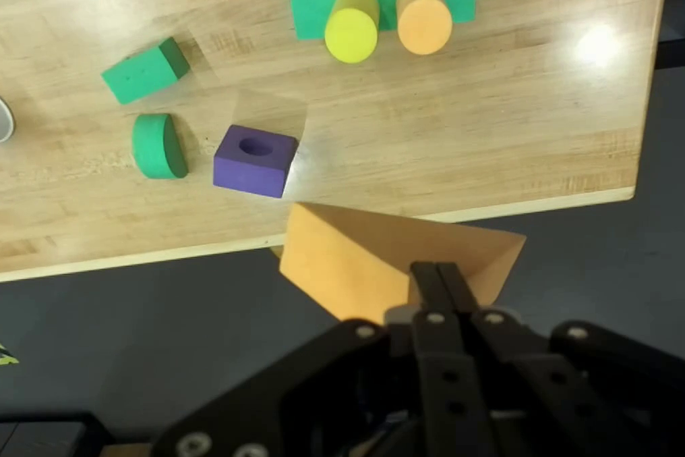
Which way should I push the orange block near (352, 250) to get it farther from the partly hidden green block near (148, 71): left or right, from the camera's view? Right.
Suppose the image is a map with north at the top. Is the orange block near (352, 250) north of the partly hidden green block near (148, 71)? No.
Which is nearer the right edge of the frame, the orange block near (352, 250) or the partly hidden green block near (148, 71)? The orange block.
